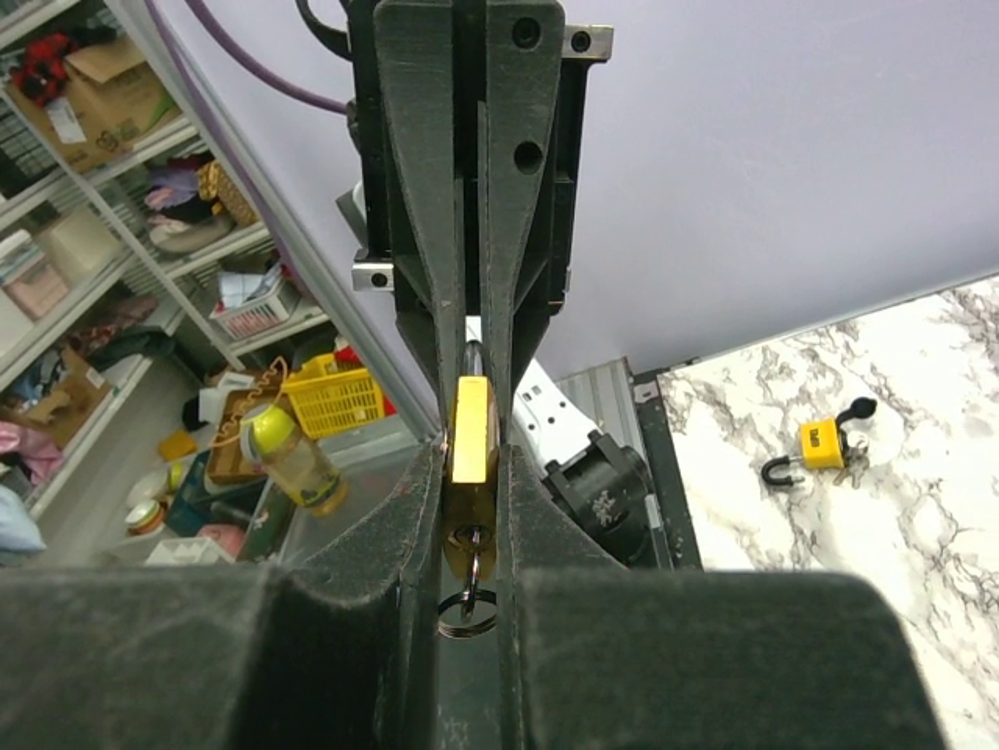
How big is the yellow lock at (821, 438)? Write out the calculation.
Physical span ≈ 4.6 cm
Endpoints: (820, 421), (823, 468)
Span in pixels = √((823 − 820)² + (468 − 421)²) = 47 px
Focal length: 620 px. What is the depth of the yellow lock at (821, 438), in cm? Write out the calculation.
Depth = focal length × physical span ÷ span in pixels = 620 × 4.6 ÷ 47 = 60.7 cm
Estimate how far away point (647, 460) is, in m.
0.70
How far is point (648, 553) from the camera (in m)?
0.60
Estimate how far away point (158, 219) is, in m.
2.19
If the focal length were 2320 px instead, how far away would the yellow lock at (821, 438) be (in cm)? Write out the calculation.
Depth = focal length × physical span ÷ span in pixels = 2320 × 4.6 ÷ 47 = 227.1 cm
